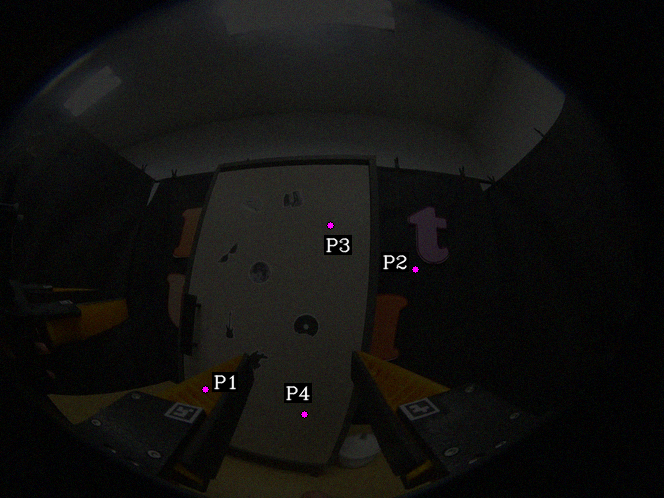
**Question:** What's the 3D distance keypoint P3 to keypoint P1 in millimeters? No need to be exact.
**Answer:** 384 mm

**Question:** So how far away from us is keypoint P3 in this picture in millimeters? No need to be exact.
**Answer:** 433 mm

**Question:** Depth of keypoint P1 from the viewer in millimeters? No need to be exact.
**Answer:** 80 mm

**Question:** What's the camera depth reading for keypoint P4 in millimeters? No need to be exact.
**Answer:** 321 mm

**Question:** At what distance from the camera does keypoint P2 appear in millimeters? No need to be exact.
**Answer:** 924 mm

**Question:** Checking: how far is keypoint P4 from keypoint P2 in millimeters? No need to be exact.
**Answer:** 777 mm

